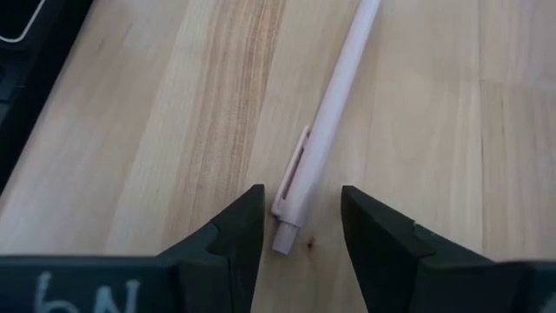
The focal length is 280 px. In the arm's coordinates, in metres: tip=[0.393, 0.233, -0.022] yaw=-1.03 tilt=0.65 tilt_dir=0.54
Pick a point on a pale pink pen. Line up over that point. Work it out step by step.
Pale pink pen: pixel (326, 122)
Spot straight below the gripper: (308, 205)
Gap right in the picture ≈ 0.007 m
Gap up in the picture ≈ 0.032 m
Picture right, in the arm's axes = (cos(yaw), sin(yaw)) = (cos(-1.03), sin(-1.03)) = (0.515, -0.857)
Picture up, in the arm's axes = (-sin(yaw), cos(yaw)) = (0.857, 0.515)
Move = gap right * picture right + gap up * picture up = 0.007 * (0.515, -0.857) + 0.032 * (0.857, 0.515) = (0.031, 0.010) m
New position = tip + move = (0.393, 0.233) + (0.031, 0.010) = (0.424, 0.243) m
Distance to move = sqrt(0.031^2 + 0.010^2) = 0.033 m
Lined up before moving (within 0.02 m)? 0.033 >= 0.02, so no
